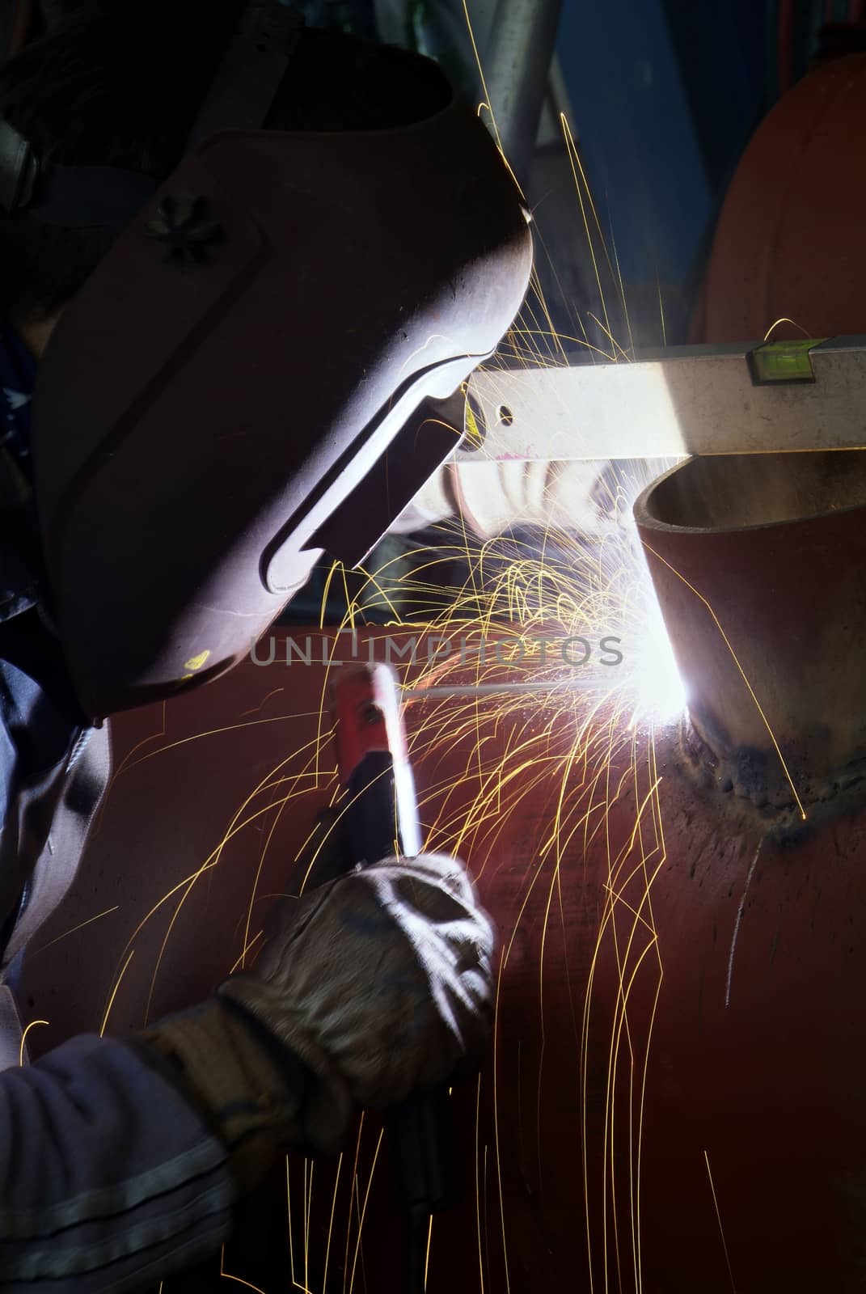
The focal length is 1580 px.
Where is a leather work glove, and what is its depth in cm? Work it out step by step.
Pixel: (337, 1012)
Edges: (204, 1118), (474, 903)
Span in pixels = sqrt((474 - 204)^2 + (1118 - 903)^2) = 345 px
True span ≈ 15.9 cm
Distance from the camera = focal length * true span / span in pixels = 1580 * 15.9 / 345 = 72.8 cm
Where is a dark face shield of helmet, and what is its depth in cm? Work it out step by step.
Pixel: (262, 375)
Edges: (70, 666), (454, 96)
Span in pixels = sqrt((454 - 70)^2 + (666 - 96)^2) = 687 px
True span ≈ 31.2 cm
Distance from the camera = focal length * true span / span in pixels = 1580 * 31.2 / 687 = 71.8 cm
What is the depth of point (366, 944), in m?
0.741
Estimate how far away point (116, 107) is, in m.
0.717
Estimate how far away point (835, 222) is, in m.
0.968
